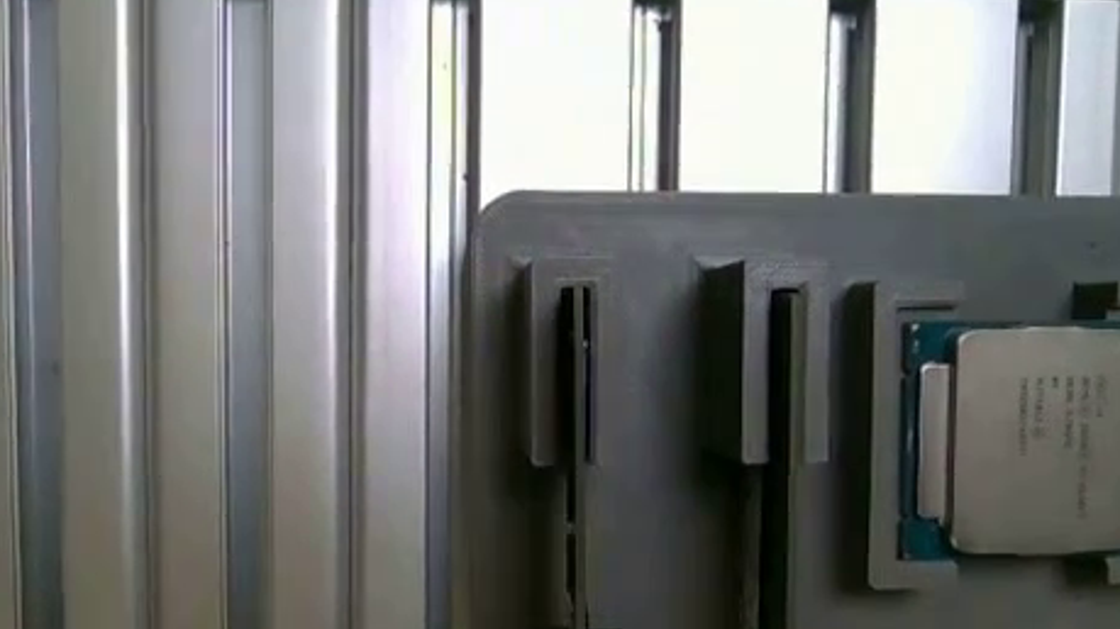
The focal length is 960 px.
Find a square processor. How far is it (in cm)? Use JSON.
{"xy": [1033, 420], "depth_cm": 17.6}
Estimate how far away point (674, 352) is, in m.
0.186
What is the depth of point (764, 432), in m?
0.164
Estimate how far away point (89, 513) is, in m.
0.186
